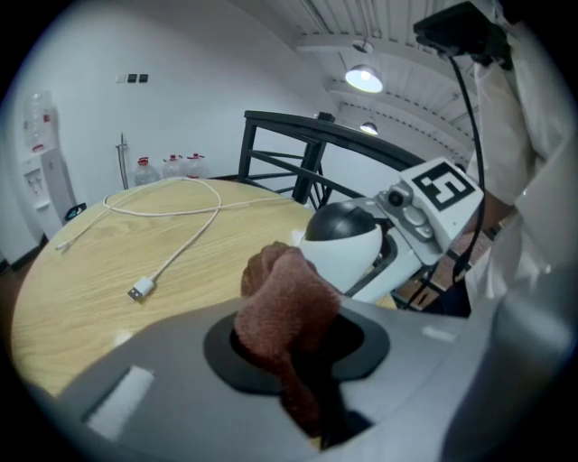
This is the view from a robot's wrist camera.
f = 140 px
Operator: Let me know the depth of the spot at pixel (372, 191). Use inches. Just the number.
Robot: 146.5
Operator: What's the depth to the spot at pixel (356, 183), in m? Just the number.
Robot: 3.865
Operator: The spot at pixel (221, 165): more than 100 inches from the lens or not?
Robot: no
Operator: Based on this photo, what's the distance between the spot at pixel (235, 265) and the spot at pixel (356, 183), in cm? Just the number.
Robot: 448.2
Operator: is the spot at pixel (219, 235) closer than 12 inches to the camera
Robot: yes
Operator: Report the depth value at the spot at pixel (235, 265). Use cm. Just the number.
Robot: 15.6
